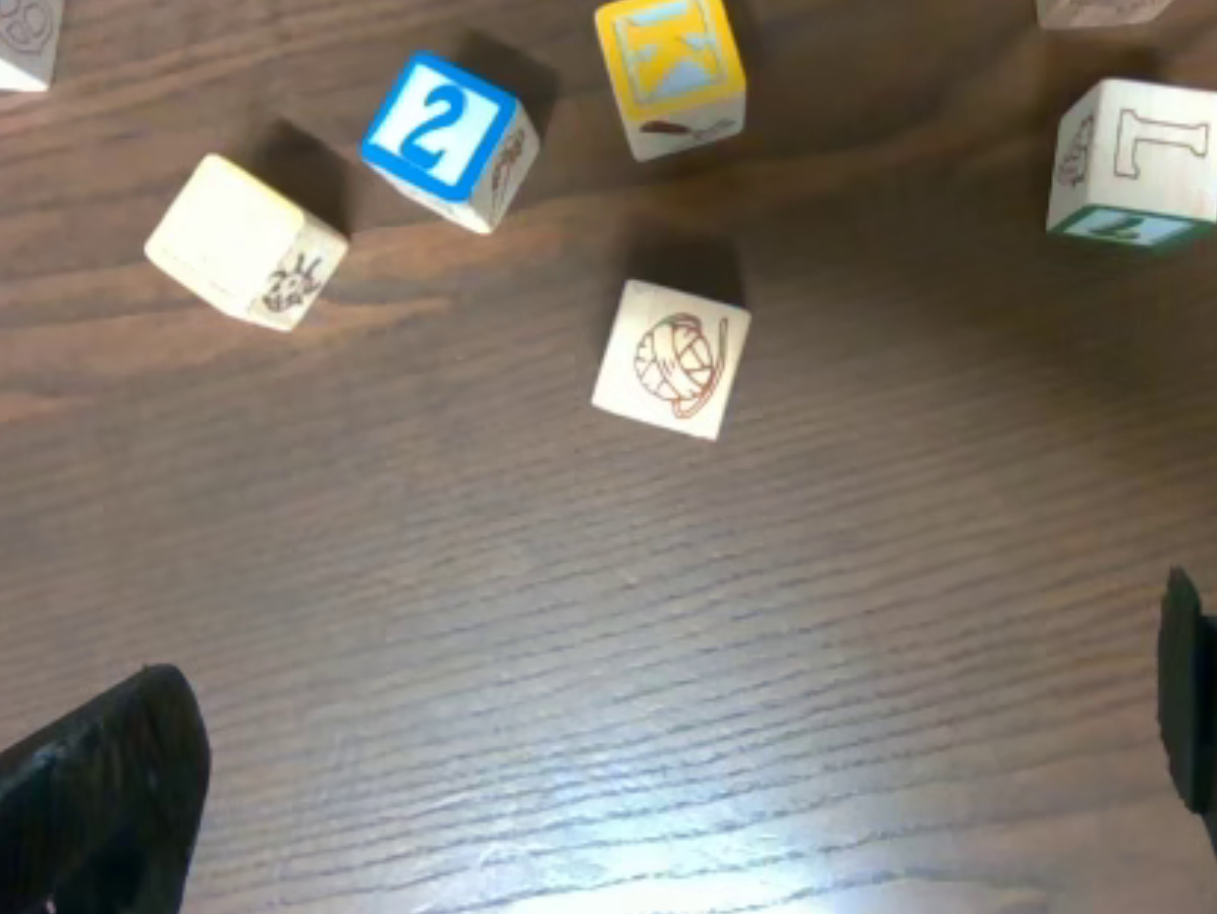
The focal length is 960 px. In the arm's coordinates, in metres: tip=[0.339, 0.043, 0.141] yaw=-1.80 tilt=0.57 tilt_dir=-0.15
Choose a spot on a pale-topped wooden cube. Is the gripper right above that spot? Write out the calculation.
Pale-topped wooden cube: pixel (251, 255)
Spot straight below the gripper: (693, 601)
Offset right in the picture ≈ -0.104 m
Offset up in the picture ≈ 0.082 m
Picture right, in the arm's axes = (cos(yaw), sin(yaw)) = (cos(-1.80), sin(-1.80)) = (-0.227, -0.974)
Picture up, in the arm's axes = (-sin(yaw), cos(yaw)) = (0.974, -0.227)
Move = offset right * picture right + offset up * picture up = -0.104 * (-0.227, -0.974) + 0.082 * (0.974, -0.227) = (0.103, 0.083) m
Target = tip + move = (0.339, 0.043) + (0.103, 0.083) = (0.442, 0.126) m
Distance to move = sqrt(0.103^2 + 0.083^2) = 0.132 m
Lined up (within 0.02 m)? 0.132 >= 0.02, so no
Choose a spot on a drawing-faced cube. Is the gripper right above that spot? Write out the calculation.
Drawing-faced cube: pixel (1135, 184)
Spot straight below the gripper: (693, 601)
Offset right in the picture ≈ 0.102 m
Offset up in the picture ≈ 0.098 m
Picture right, in the arm's axes = (cos(yaw), sin(yaw)) = (cos(-1.80), sin(-1.80)) = (-0.227, -0.974)
Picture up, in the arm's axes = (-sin(yaw), cos(yaw)) = (0.974, -0.227)
Move = offset right * picture right + offset up * picture up = 0.102 * (-0.227, -0.974) + 0.098 * (0.974, -0.227) = (0.072, -0.122) m
Target = tip + move = (0.339, 0.043) + (0.072, -0.122) = (0.411, -0.079) m
Distance to move = sqrt(0.072^2 + (-0.122)^2) = 0.142 m
Lined up (within 0.02 m)? 0.142 >= 0.02, so no
